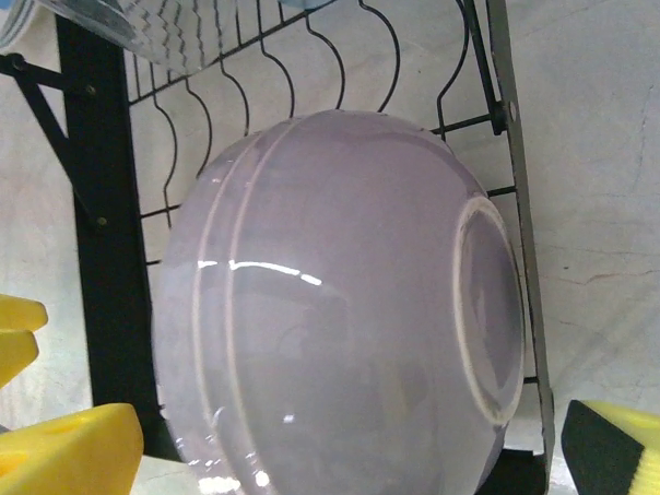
Toward the dish rack near (146,126), the lavender bowl near (339,330) must move in the image in this vertical direction: up.
Relative to the lavender bowl near (339,330), the dish rack near (146,126) in camera depth is farther.
For the lavender bowl near (339,330) to get to the dish rack near (146,126), it must be dragged across the image to the left.
